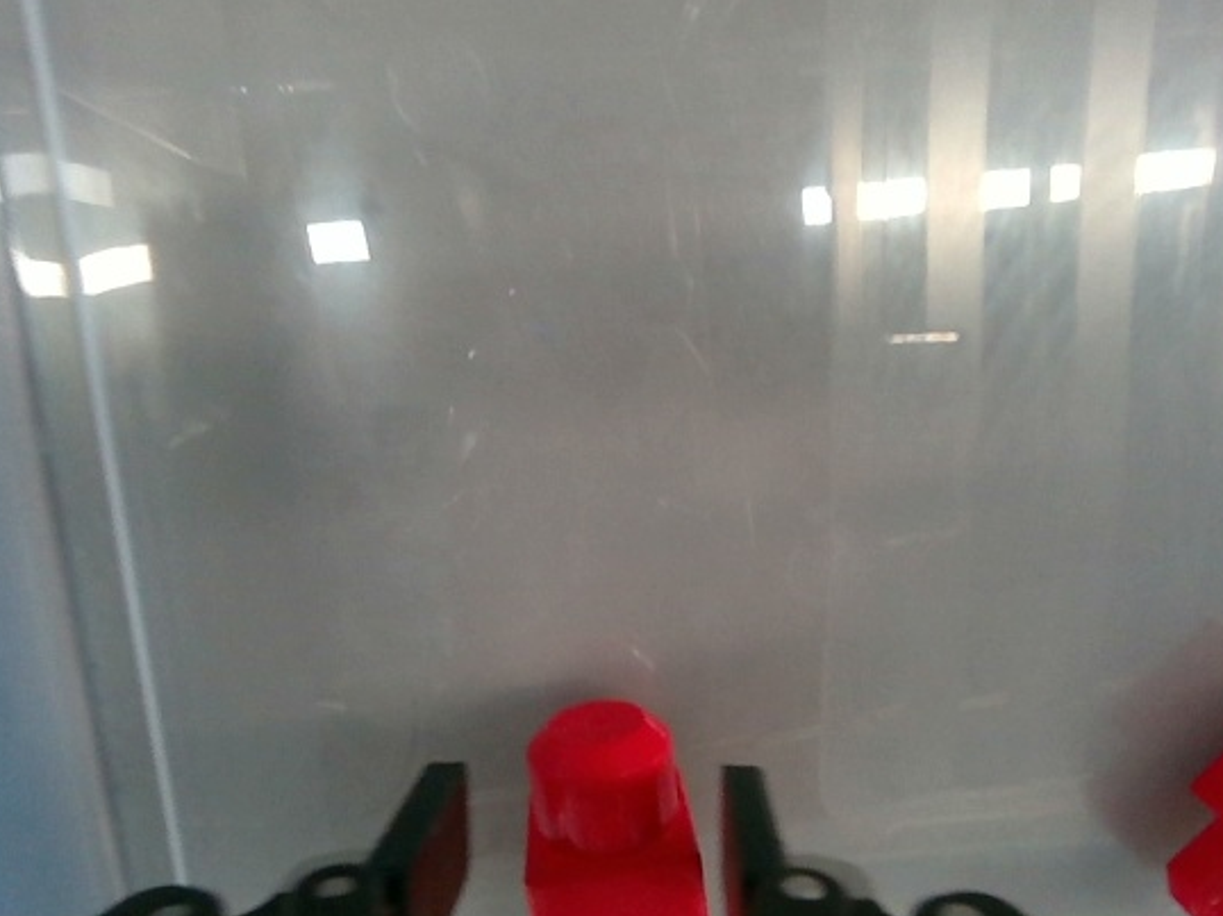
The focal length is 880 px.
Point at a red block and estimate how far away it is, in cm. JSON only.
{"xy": [610, 869], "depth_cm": 14.9}
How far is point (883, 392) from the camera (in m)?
0.164
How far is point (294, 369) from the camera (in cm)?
15.4
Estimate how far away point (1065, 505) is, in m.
0.173
